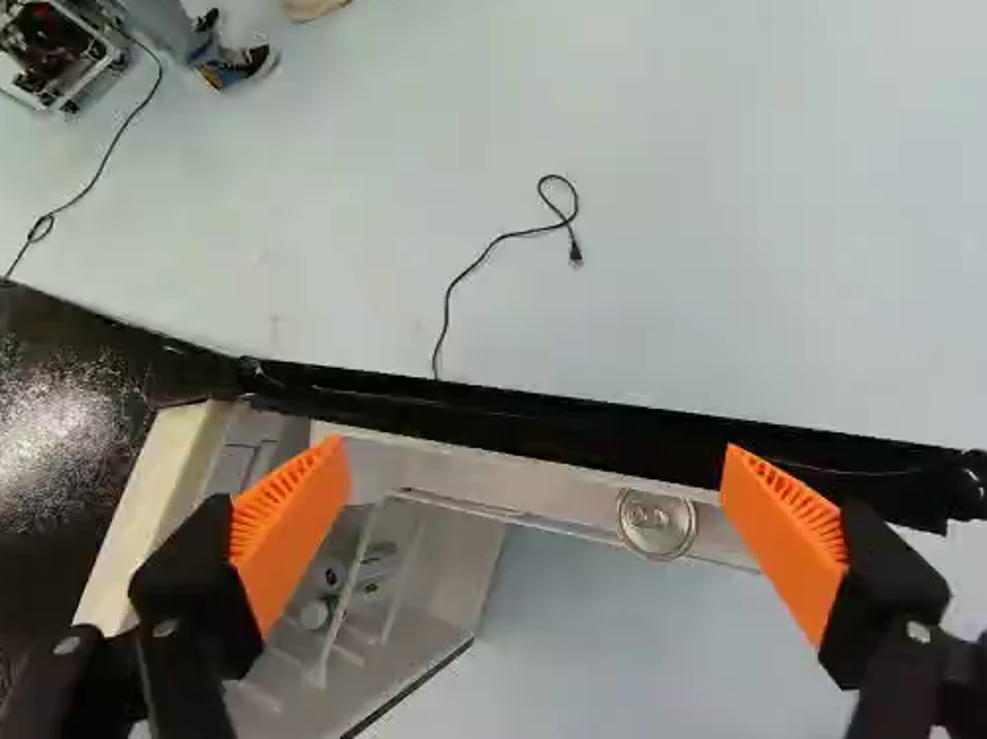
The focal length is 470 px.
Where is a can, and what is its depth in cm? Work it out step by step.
Location: (659, 525)
Edges: (618, 520), (695, 533)
Apparent size = √((695 - 618)² + (533 - 520)²) = 78 px
Real size ≈ 5.0 cm
Depth = focal length · real size / apparent size = 470 · 5.0 / 78 = 30.1 cm
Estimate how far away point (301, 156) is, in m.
1.620
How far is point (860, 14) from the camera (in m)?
1.183
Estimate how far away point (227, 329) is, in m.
1.508
